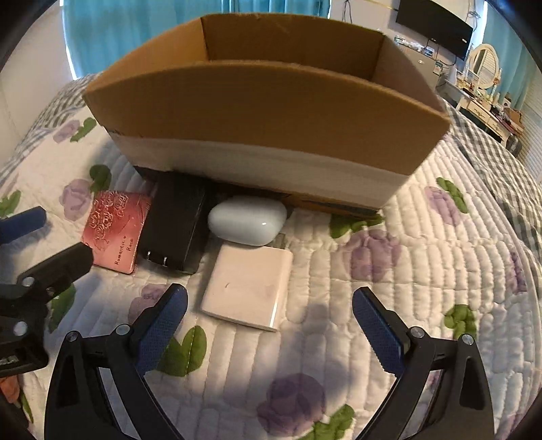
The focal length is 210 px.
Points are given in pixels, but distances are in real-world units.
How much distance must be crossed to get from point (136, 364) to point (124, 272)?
0.338 feet

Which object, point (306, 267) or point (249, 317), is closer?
point (249, 317)

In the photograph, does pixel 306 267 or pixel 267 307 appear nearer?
pixel 267 307

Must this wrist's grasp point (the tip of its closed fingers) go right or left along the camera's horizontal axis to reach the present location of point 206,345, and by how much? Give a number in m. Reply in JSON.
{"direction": "left", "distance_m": 0.042}

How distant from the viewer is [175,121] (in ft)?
0.304

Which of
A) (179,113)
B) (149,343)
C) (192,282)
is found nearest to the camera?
(149,343)

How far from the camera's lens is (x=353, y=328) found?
114 mm

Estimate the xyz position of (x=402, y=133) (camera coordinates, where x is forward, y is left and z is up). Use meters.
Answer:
(0.073, -0.059, 0.042)

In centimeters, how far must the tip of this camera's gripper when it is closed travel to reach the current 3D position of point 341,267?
5.0

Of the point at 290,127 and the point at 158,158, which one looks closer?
the point at 290,127

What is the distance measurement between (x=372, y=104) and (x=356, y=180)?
0.169 ft

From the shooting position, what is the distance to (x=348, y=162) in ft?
0.327

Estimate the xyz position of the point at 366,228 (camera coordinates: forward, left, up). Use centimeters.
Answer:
(14.9, -7.3, -0.1)

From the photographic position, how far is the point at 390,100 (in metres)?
0.061

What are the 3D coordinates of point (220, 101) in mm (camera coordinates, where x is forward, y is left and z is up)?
(80, 22, 56)

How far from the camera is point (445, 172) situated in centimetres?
16.7

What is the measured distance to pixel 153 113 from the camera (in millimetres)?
88

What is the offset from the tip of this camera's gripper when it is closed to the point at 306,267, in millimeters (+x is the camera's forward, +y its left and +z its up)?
(14, -24, 9)

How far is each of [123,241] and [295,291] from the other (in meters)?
0.137

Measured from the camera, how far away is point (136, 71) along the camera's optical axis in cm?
11.0

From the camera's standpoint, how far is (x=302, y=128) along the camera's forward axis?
87 mm

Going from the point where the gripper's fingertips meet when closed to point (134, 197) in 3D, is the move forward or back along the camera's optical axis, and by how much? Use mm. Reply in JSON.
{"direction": "forward", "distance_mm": 24}

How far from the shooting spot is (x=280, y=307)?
11.6 cm

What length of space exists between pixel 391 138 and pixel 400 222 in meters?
0.086

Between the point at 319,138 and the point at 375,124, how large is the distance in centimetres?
2.7

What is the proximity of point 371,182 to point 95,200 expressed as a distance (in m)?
0.225

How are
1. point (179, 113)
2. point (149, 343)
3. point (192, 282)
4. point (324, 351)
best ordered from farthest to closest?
point (192, 282) → point (324, 351) → point (179, 113) → point (149, 343)
